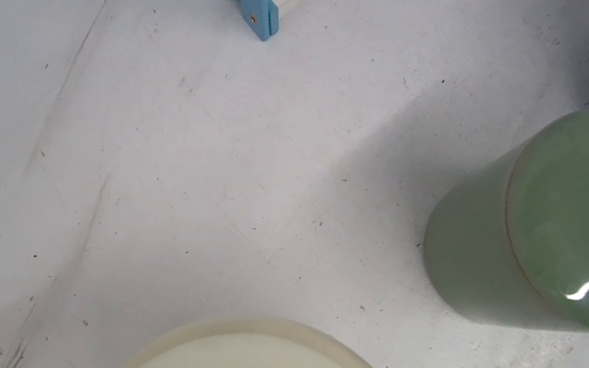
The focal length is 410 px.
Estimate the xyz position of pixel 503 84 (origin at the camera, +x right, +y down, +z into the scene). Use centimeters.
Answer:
(11.6, -5.0, 27.4)

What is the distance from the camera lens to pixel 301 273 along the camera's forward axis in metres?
0.232

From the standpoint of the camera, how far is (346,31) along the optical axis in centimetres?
27.0

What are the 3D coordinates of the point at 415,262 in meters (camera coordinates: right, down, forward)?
(0.066, 0.043, 0.242)

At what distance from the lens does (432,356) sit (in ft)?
0.756

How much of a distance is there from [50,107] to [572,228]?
0.258 metres

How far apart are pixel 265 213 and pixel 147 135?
0.083 meters

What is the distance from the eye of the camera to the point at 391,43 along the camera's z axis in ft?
0.890

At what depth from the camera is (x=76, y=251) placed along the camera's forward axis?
0.218m

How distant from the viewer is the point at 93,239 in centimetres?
22.1

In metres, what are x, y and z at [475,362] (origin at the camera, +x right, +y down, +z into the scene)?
(0.097, 0.093, 0.233)

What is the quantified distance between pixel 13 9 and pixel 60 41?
37 millimetres

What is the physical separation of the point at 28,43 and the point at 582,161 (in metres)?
0.282

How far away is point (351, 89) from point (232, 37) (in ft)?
0.250

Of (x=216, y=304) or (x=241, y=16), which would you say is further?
(x=241, y=16)

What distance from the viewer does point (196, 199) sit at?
23.4cm

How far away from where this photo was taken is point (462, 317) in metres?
0.238

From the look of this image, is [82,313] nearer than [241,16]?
Yes

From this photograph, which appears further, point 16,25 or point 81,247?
point 16,25

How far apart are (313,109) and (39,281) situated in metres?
0.185

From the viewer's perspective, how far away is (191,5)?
263mm
